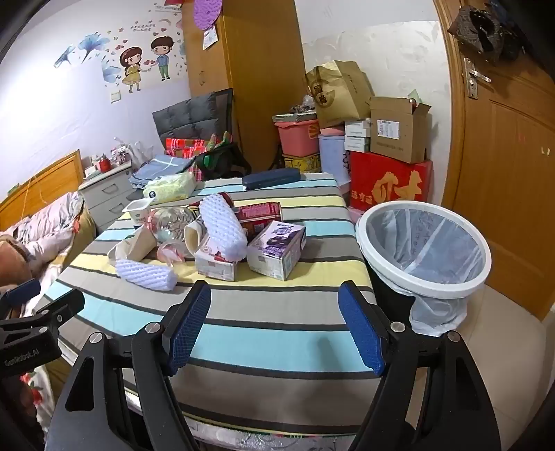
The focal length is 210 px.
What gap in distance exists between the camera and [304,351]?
16.5cm

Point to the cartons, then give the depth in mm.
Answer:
[278, 249], 238 mm

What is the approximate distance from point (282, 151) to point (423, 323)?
1.205 metres

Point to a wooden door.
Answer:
[502, 173]

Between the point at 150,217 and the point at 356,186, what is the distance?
0.972m

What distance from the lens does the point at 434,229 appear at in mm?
341

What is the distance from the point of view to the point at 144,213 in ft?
1.244

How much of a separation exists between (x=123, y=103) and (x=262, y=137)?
4.027ft

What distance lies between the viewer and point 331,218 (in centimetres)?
35.2

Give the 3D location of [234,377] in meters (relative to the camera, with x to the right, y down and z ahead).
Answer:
(-0.032, 0.126, 0.148)

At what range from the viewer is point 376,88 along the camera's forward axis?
81.7 cm

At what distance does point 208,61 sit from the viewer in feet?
3.213

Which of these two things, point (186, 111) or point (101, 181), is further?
point (101, 181)

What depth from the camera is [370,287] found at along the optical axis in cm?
21.7

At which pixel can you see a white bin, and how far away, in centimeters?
(424, 248), 36.8 centimeters

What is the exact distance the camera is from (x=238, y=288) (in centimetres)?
24.4

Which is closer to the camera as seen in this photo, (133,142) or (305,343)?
(305,343)

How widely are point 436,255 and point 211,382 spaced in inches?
17.41

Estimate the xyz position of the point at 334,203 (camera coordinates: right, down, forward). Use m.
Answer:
(0.122, -0.052, 0.403)

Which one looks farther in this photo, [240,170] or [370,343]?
[240,170]
